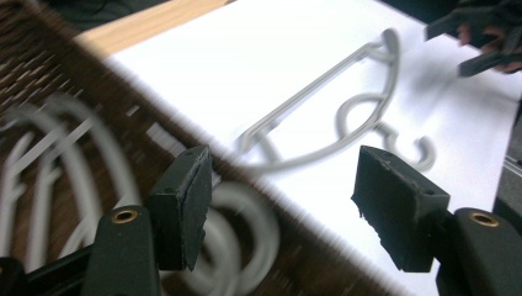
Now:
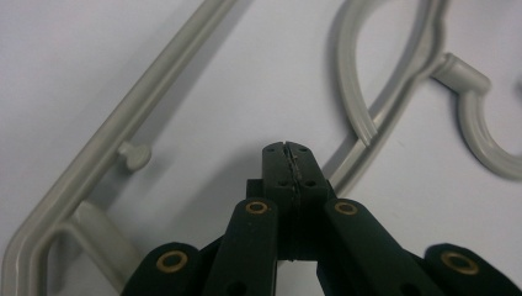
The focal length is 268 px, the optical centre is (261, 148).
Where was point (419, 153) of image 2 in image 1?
hidden
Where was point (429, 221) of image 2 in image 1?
hidden
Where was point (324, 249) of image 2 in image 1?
on the gripper
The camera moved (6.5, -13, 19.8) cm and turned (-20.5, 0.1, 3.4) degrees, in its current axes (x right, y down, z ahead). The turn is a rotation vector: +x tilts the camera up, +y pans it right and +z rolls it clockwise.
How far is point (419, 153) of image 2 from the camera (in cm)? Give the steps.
Match in image 1: hidden, so can't triangulate
Estimated depth ≈ 13.1 cm
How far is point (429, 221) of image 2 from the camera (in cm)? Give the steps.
Match in image 1: hidden, so can't triangulate
Estimated depth ≈ 12.4 cm
